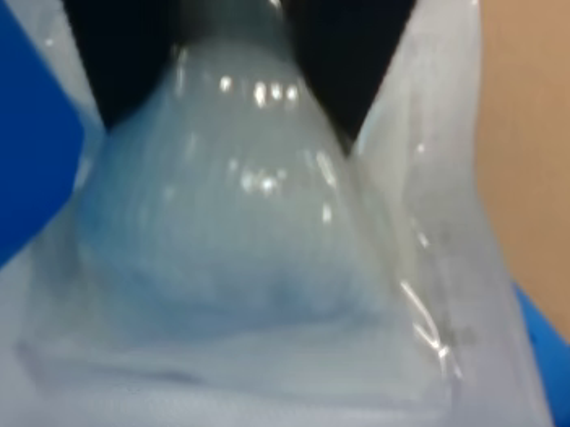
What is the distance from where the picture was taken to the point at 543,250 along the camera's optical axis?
1.028 ft

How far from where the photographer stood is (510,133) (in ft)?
1.09

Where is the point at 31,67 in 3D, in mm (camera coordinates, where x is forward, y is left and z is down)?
(229, 59, -34)

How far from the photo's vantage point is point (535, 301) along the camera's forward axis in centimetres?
30.6

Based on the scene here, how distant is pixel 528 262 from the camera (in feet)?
1.02

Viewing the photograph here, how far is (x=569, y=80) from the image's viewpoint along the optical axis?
34.4 cm

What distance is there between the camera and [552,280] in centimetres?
30.9

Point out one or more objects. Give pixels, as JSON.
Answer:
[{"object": "gauze packet", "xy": [241, 281]}]

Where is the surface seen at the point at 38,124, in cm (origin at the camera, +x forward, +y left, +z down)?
(25.0, 6.2, -2.3)

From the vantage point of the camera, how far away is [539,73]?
344 mm

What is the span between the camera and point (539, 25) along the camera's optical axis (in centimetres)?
35.3
